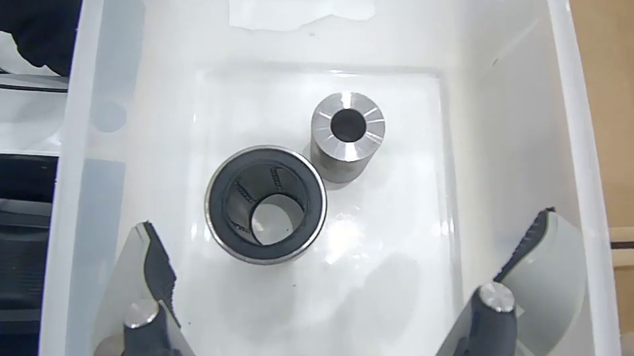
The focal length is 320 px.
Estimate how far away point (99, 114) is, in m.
0.12
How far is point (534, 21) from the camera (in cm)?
13.9
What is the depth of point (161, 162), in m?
0.19
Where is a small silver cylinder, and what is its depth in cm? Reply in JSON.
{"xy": [348, 132], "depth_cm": 17.1}
